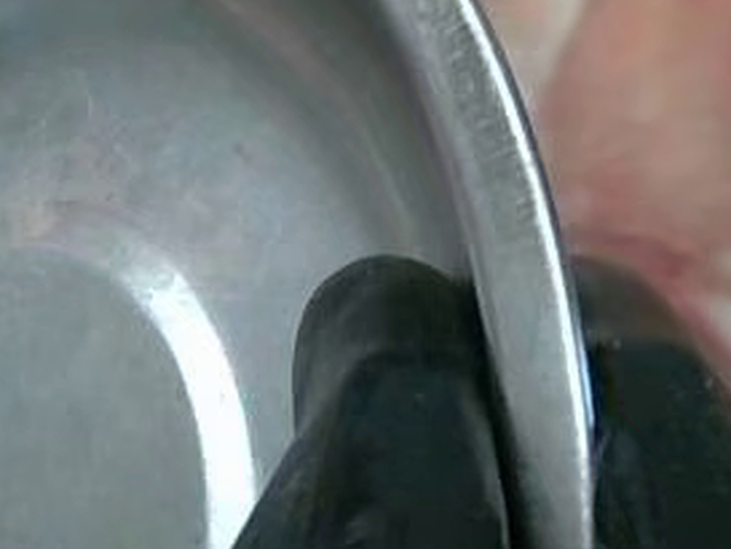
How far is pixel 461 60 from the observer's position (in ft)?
0.26

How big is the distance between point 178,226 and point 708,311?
72 millimetres

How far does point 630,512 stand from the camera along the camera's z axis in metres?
0.06

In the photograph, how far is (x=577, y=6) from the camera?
18.1 cm

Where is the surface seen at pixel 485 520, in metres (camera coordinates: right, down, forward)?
(0.007, 0.014, 0.061)

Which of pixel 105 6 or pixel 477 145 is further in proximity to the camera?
pixel 105 6

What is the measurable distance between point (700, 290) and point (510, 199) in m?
0.09

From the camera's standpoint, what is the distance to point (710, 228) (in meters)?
0.15

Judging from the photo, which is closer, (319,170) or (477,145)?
(477,145)

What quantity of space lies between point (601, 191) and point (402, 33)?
8.3 cm

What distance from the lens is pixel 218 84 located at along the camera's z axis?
135 millimetres

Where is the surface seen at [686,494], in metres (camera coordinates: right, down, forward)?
(0.018, 0.013, 0.061)

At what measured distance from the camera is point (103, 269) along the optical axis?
0.14 m

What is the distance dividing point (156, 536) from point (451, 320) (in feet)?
0.20

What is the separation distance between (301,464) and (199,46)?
0.274ft

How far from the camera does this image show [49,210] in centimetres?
15.0

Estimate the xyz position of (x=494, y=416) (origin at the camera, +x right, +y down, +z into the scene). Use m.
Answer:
(0.008, 0.009, 0.069)

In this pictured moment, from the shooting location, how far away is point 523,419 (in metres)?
0.07

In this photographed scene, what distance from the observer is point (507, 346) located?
69mm

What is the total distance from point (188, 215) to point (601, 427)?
0.264 ft
